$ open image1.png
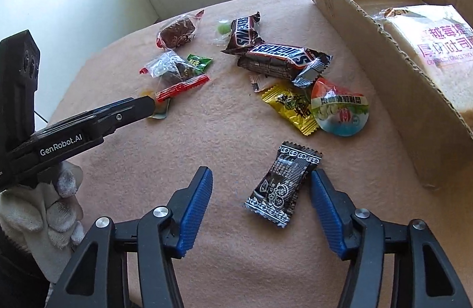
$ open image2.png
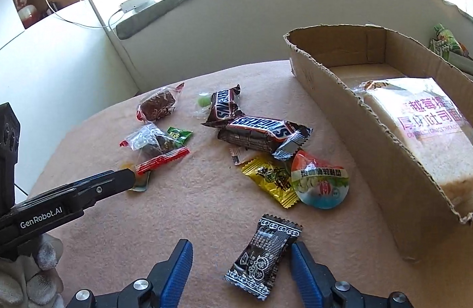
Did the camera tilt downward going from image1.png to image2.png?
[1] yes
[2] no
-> 2
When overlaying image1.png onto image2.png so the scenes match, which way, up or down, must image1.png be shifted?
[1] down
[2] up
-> 1
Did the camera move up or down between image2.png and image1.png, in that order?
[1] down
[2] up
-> 1
